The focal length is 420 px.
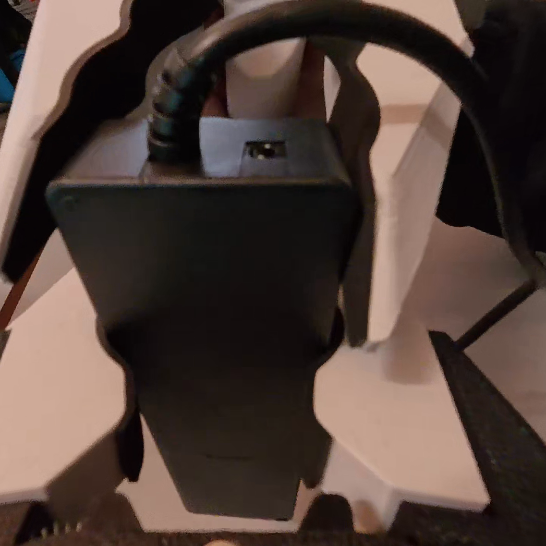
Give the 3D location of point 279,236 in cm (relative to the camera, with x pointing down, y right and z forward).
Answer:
(-0.6, 0.0, 6.9)

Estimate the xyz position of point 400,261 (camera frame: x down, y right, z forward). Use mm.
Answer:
(-1, 18, 66)

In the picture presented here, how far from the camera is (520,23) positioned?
0.756ft

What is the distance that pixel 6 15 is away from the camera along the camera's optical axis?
2962mm

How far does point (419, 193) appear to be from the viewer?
7.1 cm

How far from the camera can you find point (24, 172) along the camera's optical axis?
63 millimetres

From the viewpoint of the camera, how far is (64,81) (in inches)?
2.75

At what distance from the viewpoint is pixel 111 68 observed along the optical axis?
0.080 metres

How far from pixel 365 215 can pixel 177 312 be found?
38 millimetres

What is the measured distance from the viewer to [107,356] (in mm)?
81

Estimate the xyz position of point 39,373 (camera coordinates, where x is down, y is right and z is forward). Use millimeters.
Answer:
(20, -45, 75)

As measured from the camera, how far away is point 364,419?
0.075 m

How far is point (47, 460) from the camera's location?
0.061 m
